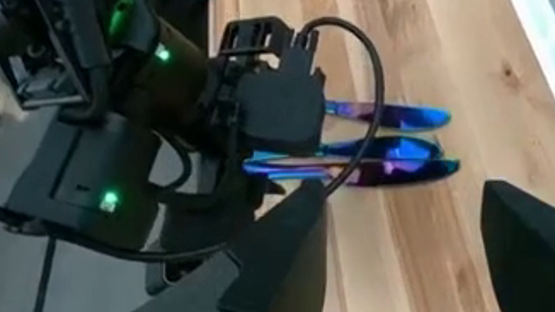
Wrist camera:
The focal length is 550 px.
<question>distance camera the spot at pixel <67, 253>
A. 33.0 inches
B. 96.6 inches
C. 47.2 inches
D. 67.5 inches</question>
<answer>B.</answer>
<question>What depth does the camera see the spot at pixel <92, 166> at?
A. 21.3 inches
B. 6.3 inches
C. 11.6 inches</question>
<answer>C.</answer>
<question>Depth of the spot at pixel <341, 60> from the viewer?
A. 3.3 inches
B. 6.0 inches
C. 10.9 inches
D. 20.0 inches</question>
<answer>D.</answer>
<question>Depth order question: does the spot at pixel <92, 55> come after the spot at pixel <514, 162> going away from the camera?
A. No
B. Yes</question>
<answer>A.</answer>
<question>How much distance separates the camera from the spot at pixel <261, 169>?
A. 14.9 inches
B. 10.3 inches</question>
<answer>A.</answer>
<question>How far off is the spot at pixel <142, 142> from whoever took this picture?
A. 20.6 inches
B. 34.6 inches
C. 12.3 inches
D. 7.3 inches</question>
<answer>C.</answer>
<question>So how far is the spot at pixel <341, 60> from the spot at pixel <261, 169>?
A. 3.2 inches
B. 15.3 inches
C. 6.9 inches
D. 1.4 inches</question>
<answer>C.</answer>
